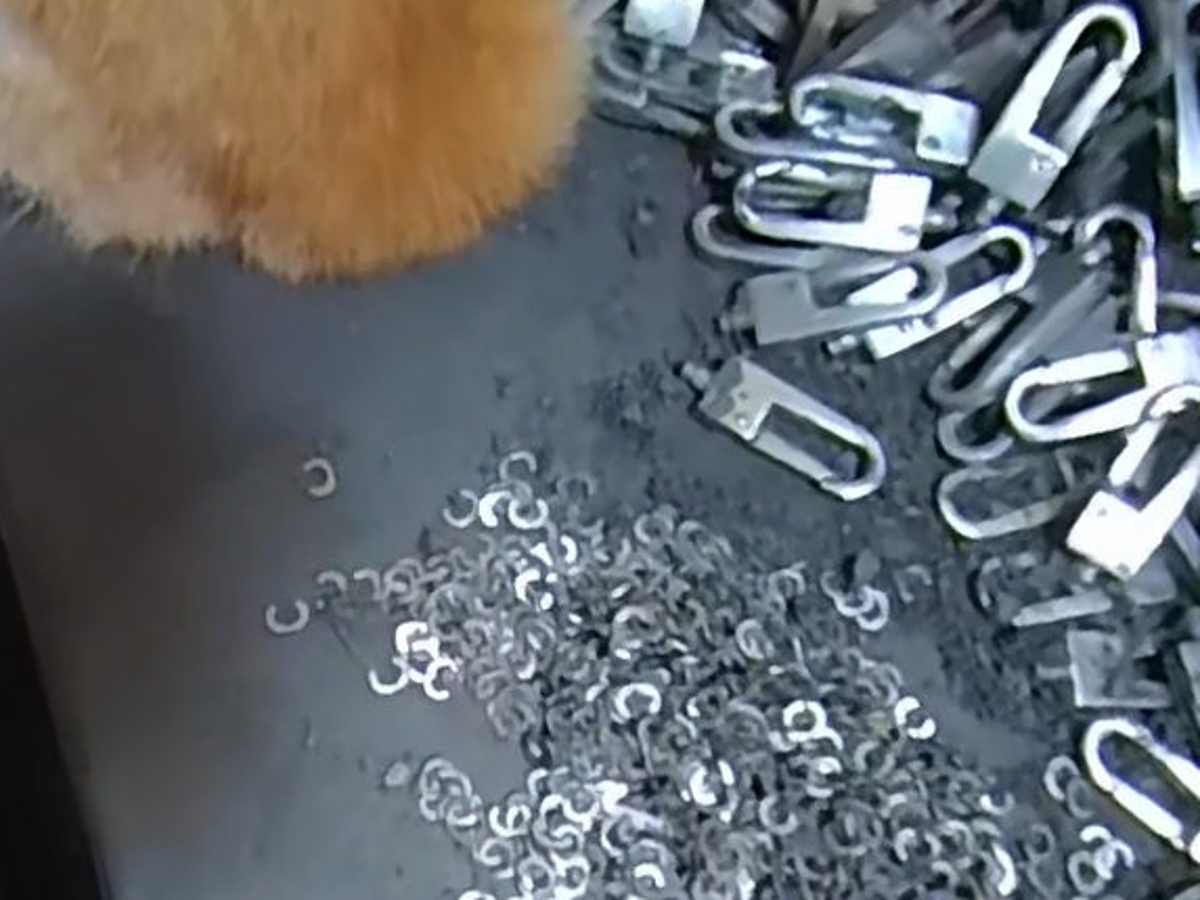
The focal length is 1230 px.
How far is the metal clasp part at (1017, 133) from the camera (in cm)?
24.0
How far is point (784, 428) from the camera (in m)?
0.244
